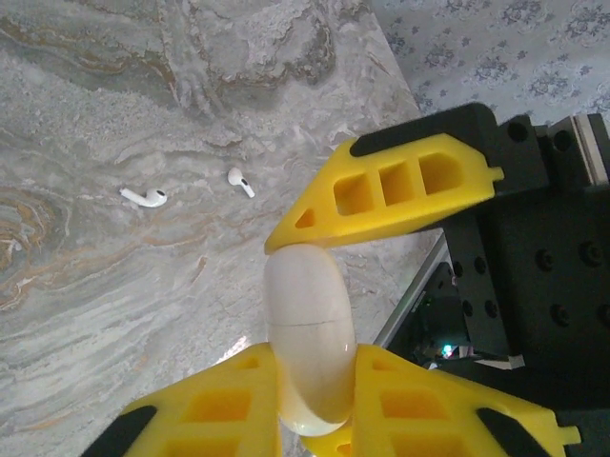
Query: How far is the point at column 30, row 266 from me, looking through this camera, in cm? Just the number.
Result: 23.2
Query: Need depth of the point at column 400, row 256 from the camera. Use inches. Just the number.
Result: 19.7
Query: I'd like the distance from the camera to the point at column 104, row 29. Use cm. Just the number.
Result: 29.0
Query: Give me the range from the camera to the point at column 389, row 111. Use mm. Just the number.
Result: 548
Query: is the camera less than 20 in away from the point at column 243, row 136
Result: yep
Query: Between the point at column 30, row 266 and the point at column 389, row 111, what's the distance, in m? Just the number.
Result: 0.473
